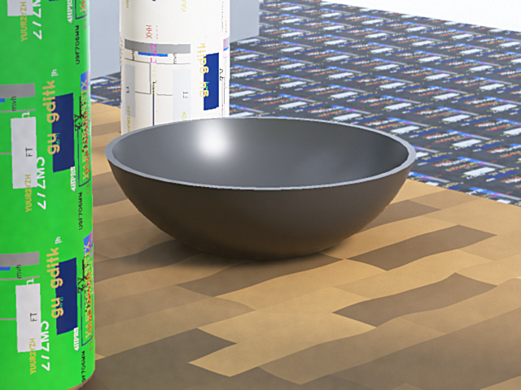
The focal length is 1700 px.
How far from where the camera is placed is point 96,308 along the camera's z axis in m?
0.62

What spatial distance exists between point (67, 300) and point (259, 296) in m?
0.13

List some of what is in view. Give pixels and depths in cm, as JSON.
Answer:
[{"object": "bowl", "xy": [260, 165], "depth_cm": 74.9}]

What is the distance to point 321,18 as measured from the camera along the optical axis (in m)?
6.27

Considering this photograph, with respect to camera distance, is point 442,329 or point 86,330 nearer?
point 86,330

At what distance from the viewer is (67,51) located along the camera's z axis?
19.83 inches

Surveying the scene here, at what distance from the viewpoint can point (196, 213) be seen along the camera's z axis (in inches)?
25.50

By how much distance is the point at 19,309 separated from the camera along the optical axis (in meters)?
0.51

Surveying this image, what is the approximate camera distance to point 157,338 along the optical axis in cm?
58.9

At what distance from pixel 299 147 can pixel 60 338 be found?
0.815ft

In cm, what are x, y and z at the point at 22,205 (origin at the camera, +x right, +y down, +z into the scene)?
(-7.1, 0.3, 50.6)

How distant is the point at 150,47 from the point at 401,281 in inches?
8.42

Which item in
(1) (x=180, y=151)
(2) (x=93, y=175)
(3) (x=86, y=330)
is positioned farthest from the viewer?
(2) (x=93, y=175)

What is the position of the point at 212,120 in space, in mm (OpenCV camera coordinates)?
(-21, -33, 750)

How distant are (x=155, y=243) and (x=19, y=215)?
0.643 feet

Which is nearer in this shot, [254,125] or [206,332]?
[206,332]

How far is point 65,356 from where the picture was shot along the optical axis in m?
0.53

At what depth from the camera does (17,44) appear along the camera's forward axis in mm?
493
